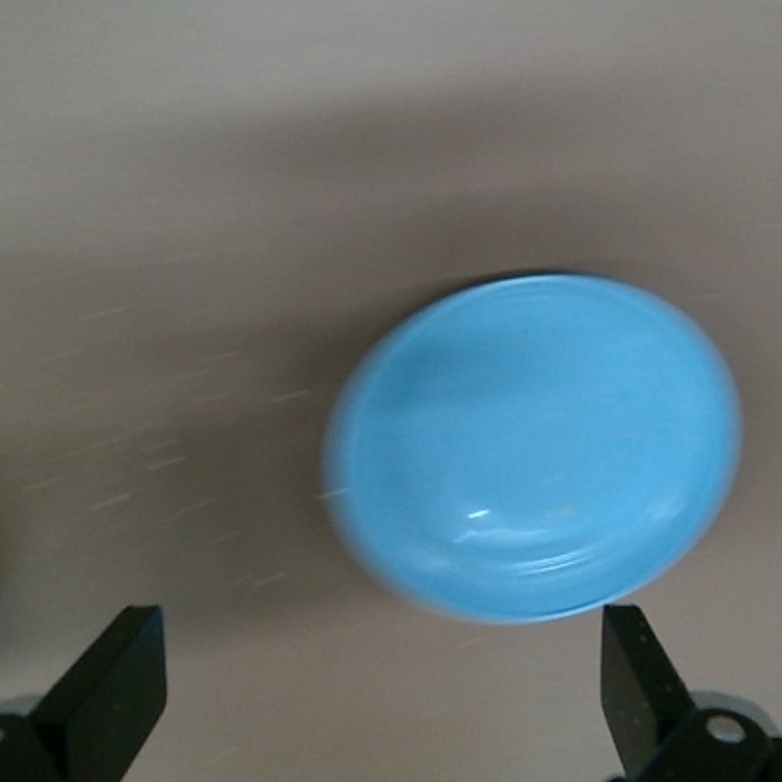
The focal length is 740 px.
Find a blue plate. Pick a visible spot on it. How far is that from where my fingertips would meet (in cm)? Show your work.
Where the fingertips would meet: pixel (386, 621), depth ≈ 16.4 cm
Blue plate: pixel (536, 448), depth ≈ 38.9 cm
Ahead = object depth − fingertip depth = 38.9 − 16.4 = 22.5 cm
Right of the fingertips ≈ 6.5 cm
Down from the fingertips ≈ -0.6 cm
Distance = √(ahead² + right² + down²) = √(22.5² + 6.5² + (-0.6)²) = 23.4 cm
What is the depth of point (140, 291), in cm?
35.0
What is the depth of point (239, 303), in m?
0.356
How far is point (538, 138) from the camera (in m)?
0.336
